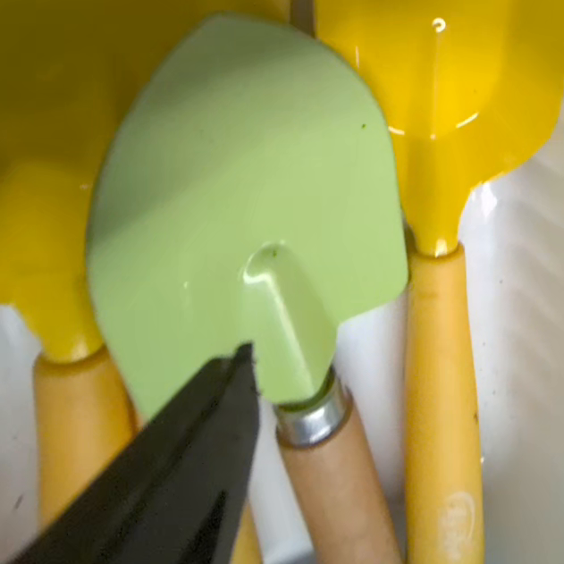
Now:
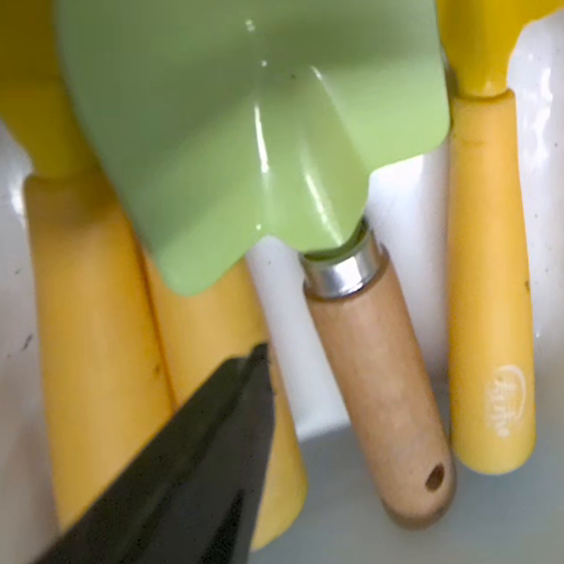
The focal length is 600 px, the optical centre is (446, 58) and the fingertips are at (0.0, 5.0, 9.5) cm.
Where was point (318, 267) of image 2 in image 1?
[291, 418]
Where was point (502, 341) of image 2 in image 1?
[453, 470]
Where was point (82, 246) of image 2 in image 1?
[80, 409]
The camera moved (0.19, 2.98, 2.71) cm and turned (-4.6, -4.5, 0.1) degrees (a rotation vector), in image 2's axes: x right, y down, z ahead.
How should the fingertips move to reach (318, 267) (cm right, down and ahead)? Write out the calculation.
In image 1: (291, 418)
Lens distortion: small, but non-square pixels can throw off triangulation
Depth by eye ≈ 13.7 cm
Right of the camera ≈ -2.9 cm
Down from the camera ≈ 4.5 cm
Offset = (right, down, depth) - fingertips = (-2.9, 4.5, 13.7) - (0.0, 5.0, 9.5) = (-2.9, -0.5, 4.2) cm
Between the fingers? no
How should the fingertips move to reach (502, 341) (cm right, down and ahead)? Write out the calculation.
In image 1: (453, 470)
Lens distortion: small, but non-square pixels can throw off triangulation
Depth by eye ≈ 16.0 cm
Right of the camera ≈ 1.5 cm
Down from the camera ≈ 7.1 cm
Offset = (right, down, depth) - fingertips = (1.5, 7.1, 16.0) - (0.0, 5.0, 9.5) = (1.5, 2.1, 6.5) cm
Between the fingers? no
